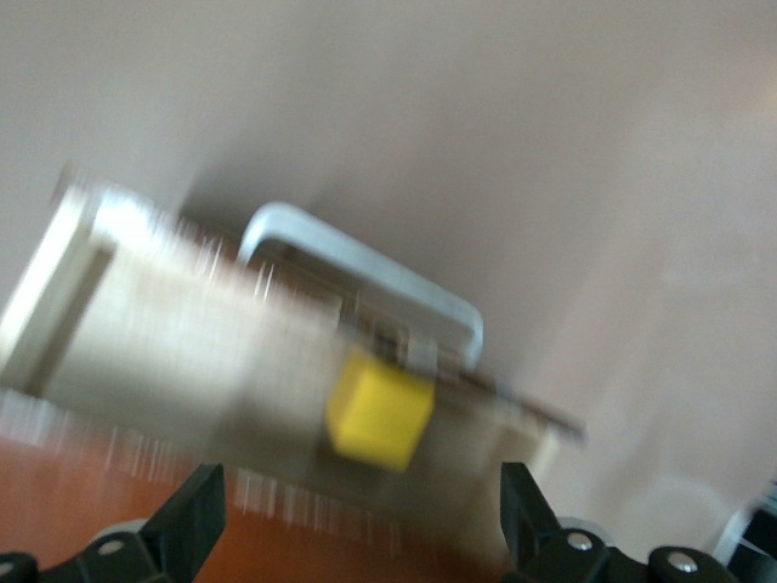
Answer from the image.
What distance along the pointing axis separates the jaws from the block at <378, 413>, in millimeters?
129 mm
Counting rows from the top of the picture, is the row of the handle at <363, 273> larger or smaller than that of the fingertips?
smaller
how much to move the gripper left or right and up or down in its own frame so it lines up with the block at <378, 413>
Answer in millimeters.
right by 1 mm; down by 22 mm
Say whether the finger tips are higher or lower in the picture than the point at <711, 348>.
lower
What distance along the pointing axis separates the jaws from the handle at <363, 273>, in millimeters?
283 mm
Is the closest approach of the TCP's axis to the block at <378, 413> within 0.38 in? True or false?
false
